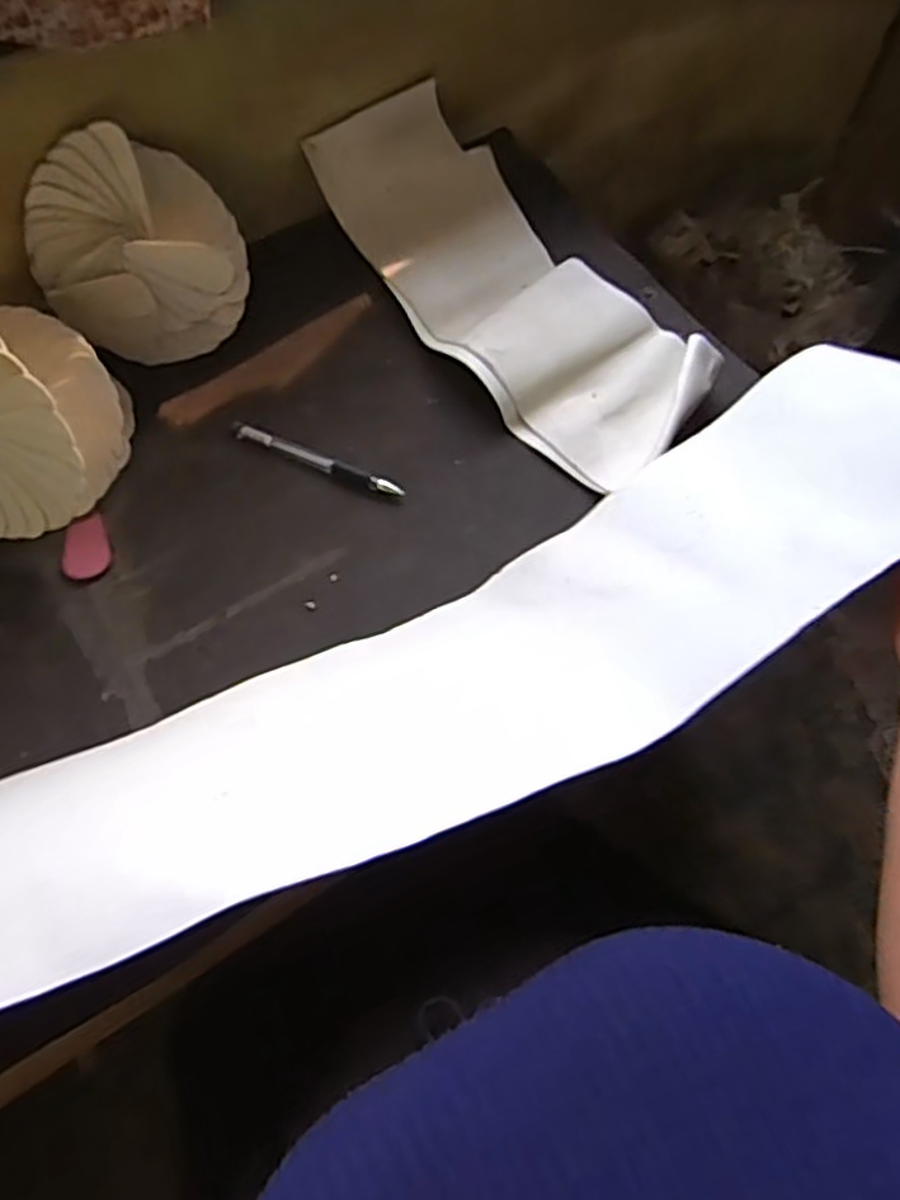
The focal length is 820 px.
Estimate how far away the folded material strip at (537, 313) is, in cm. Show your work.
Opposite edges: (335, 124), (672, 445)
True span ≈ 34.2 cm
Span in pixels = √((672 - 335)² + (445 - 124)²) = 465 px
Distance from the camera = focal length · true span / span in pixels = 820 · 34.2 / 465 = 60.3 cm
